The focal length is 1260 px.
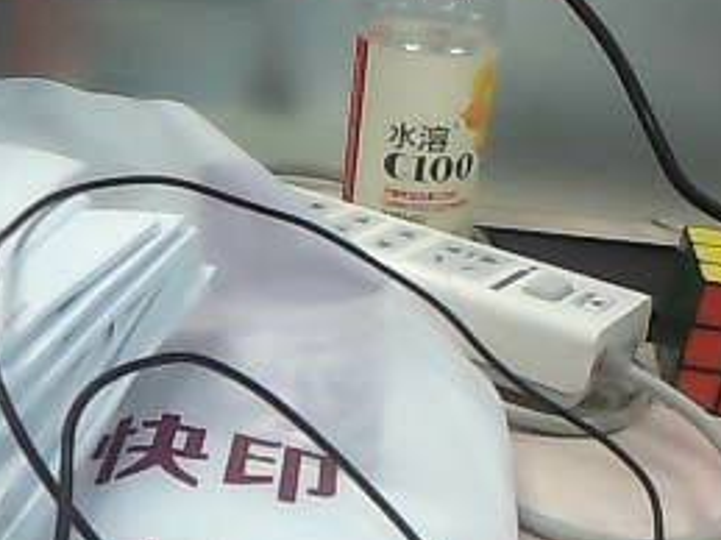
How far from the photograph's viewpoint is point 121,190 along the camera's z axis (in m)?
0.437

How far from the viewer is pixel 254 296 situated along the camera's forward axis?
44.9 cm

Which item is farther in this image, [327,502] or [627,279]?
[627,279]

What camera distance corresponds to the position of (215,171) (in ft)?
1.577

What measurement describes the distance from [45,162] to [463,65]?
204 millimetres

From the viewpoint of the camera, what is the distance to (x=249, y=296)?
0.449 meters

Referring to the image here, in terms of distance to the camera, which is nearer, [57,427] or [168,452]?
[57,427]

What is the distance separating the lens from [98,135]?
0.481m

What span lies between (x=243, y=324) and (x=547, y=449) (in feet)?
0.404

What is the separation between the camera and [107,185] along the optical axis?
16.46 inches

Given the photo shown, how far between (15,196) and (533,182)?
1.181ft

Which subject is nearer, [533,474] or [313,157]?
[533,474]

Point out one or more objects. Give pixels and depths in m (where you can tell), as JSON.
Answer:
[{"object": "thin black cable", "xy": [321, 430]}, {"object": "yellow label", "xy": [418, 93], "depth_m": 0.554}]

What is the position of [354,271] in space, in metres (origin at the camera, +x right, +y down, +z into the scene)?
(-0.002, 0.001, 0.458)

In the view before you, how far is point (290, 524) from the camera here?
1.156 feet

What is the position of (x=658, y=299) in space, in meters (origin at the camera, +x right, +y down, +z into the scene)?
(0.131, 0.013, 0.563)

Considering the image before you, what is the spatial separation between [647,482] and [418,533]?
0.101 m

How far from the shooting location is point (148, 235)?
1.275 feet
